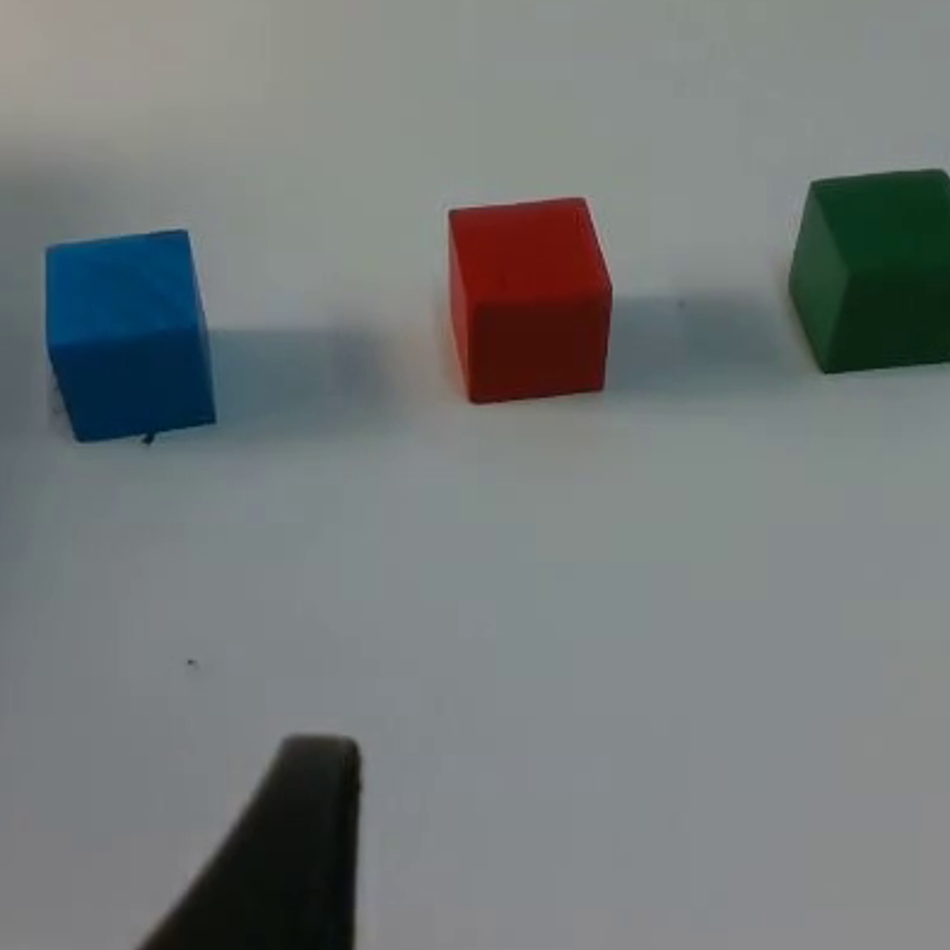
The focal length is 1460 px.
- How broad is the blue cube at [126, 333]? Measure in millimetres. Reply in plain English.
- From the image, the width of the blue cube at [126, 333] is estimated at 51 mm.
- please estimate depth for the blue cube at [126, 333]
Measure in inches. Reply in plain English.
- From the viewpoint of this photo, the blue cube at [126, 333] is 18.8 in away.
